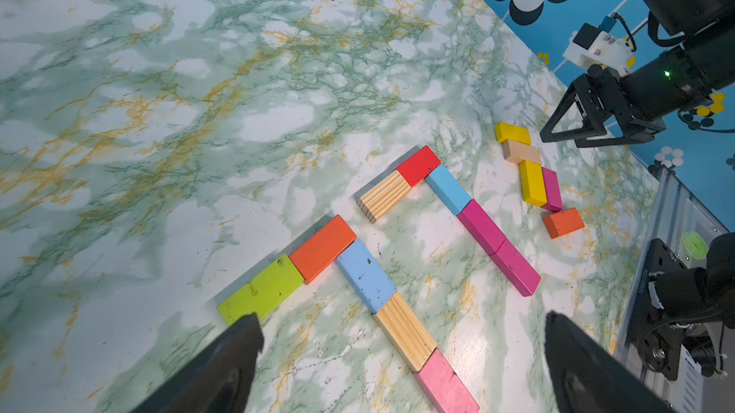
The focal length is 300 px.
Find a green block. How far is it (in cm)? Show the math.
Location: (259, 289)
Endpoints: (250, 281), (274, 310)
Size in the image = sqrt((274 - 250)^2 + (310 - 281)^2) = 38 px
Actual size ≈ 3.0 cm
Depth = focal length * actual size / size in the image = 300 * 3.0 / 38 = 23.7 cm
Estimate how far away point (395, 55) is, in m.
0.471
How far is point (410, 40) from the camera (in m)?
0.506
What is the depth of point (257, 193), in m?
0.294
